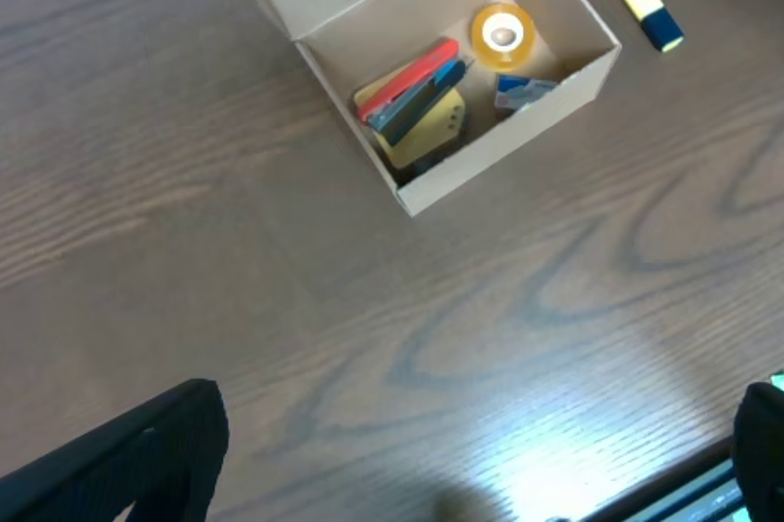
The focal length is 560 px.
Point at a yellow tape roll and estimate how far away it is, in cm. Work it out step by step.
Position in the image: (501, 28)
Edge pixels: (502, 2), (502, 70)
Size in pixels = 70 - 2 = 68 px
Physical size ~ 6.2 cm
Distance from the camera = focal length * physical size / size in pixels = 560 * 6.2 / 68 = 51.1 cm
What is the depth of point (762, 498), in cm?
8.6
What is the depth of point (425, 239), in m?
0.47
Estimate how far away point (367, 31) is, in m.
0.43
